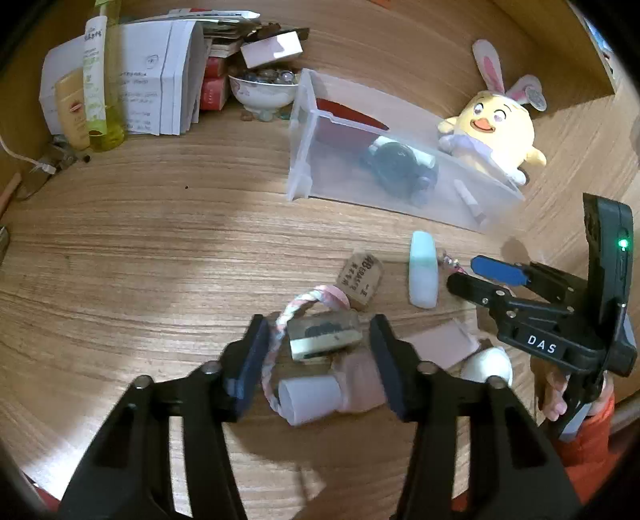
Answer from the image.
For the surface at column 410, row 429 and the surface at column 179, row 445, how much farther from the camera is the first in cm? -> 3.3 centimeters.
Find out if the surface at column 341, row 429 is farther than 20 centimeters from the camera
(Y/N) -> N.
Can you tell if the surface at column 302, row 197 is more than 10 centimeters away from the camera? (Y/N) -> Y.
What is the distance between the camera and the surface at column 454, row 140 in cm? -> 30.8 centimeters.
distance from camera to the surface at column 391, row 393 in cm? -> 7.5 centimeters.
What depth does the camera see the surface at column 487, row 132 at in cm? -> 28.5 centimeters.
